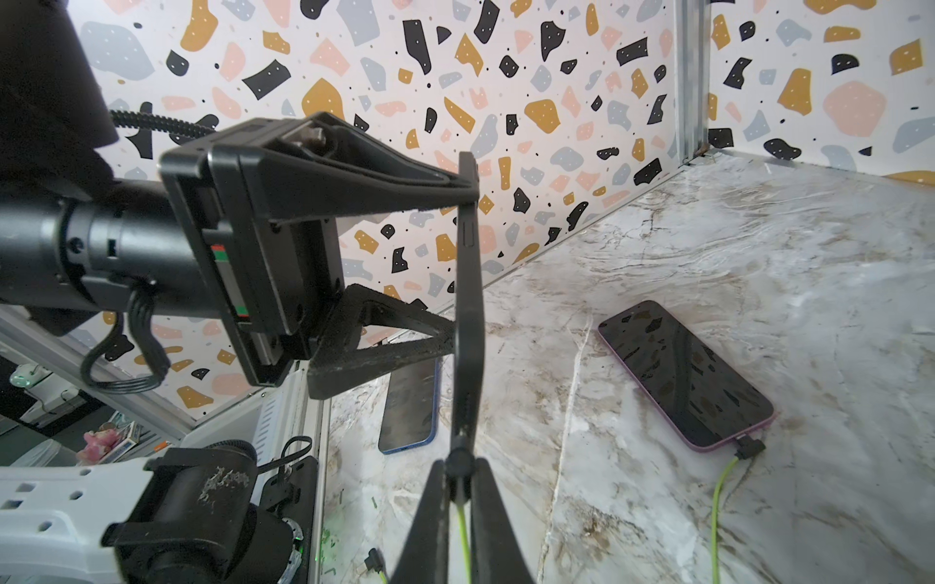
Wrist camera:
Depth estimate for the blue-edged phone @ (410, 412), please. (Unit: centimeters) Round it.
39 centimeters
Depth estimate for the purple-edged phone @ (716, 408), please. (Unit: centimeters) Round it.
27 centimeters
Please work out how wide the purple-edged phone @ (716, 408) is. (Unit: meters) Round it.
0.07 meters
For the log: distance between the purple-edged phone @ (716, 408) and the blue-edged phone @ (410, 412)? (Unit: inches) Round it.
12 inches
